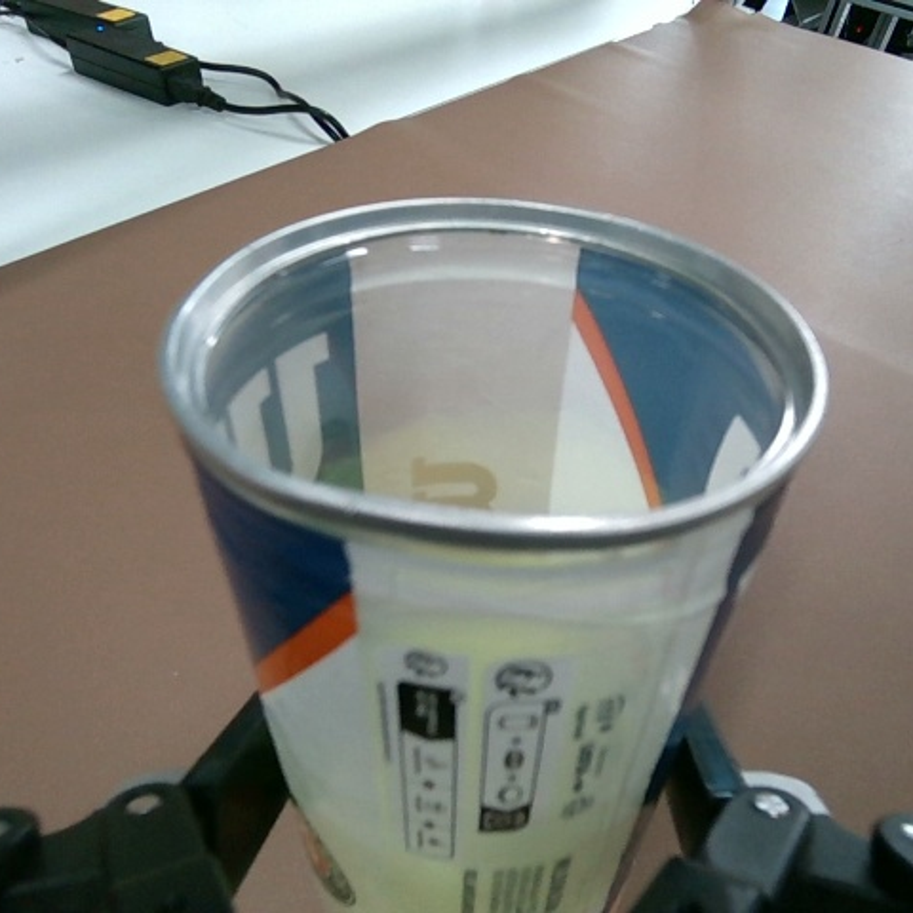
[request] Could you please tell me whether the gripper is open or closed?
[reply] The gripper is partly open, with its fingers apart on either side of the container.
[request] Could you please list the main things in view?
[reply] There is a clear container with a metal rim, black gripper fingers, a brown surface, a white surface, and black boxes with cables.
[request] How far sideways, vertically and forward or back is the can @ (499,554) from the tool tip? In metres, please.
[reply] 0.008 m right; 0.060 m up; 0.080 m back
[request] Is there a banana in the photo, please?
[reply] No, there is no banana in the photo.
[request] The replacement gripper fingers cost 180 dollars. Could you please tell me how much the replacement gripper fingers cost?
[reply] The replacement gripper fingers cost 180 dollars.
